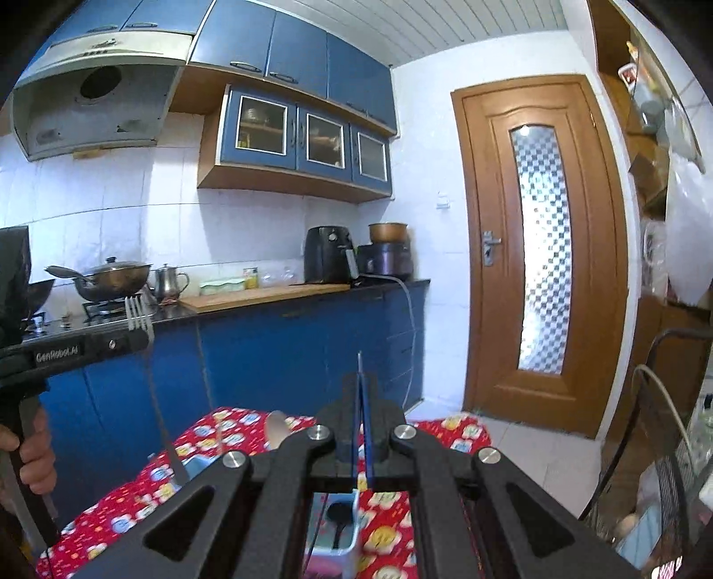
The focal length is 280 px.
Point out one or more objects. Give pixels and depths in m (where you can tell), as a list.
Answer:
- wok (111,278)
- holder (343,530)
- pale spoon (276,430): 0.245 m

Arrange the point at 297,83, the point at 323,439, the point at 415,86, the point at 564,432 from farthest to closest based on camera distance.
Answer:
the point at 415,86, the point at 564,432, the point at 297,83, the point at 323,439

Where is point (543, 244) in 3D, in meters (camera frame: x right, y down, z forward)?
(0.908, -0.318, 1.083)

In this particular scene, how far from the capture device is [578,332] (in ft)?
3.284

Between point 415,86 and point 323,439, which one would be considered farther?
point 415,86

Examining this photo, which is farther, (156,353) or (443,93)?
(443,93)

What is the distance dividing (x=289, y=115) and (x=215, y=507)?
54.53 inches

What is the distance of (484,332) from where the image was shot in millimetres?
1360

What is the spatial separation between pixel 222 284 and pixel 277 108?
0.850 metres

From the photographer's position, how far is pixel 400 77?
1.373 metres

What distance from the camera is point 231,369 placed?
771mm

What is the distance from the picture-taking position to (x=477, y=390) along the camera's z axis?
1423mm

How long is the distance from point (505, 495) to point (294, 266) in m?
1.519

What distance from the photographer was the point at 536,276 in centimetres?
113.7

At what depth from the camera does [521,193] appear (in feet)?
3.624

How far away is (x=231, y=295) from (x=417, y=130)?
56.47 inches

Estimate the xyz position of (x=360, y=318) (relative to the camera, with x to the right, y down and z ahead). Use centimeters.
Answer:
(1.5, 3.8, 118.6)

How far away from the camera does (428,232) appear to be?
1507mm
